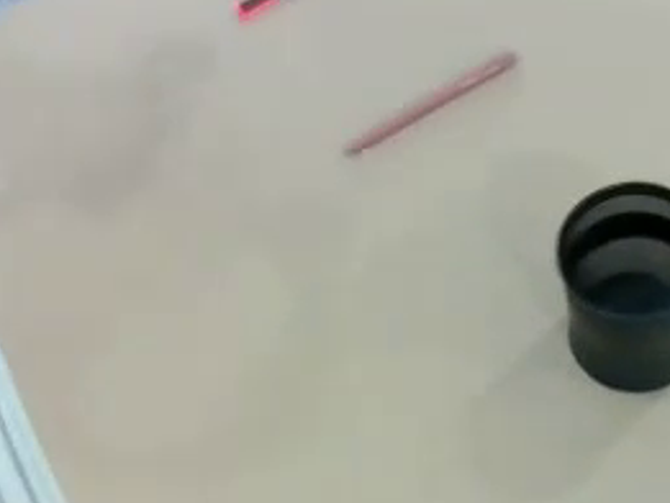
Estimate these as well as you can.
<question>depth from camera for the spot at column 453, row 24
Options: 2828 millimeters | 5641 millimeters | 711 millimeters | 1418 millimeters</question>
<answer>711 millimeters</answer>
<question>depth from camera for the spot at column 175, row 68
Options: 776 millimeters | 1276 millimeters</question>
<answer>776 millimeters</answer>
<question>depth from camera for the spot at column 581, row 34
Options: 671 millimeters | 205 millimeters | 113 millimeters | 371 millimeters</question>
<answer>671 millimeters</answer>
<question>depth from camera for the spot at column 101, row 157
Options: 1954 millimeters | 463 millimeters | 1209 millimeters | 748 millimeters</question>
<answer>748 millimeters</answer>
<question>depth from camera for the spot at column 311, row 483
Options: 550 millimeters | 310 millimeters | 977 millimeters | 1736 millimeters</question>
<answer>550 millimeters</answer>
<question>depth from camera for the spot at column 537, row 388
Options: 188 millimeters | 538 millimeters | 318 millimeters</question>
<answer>538 millimeters</answer>
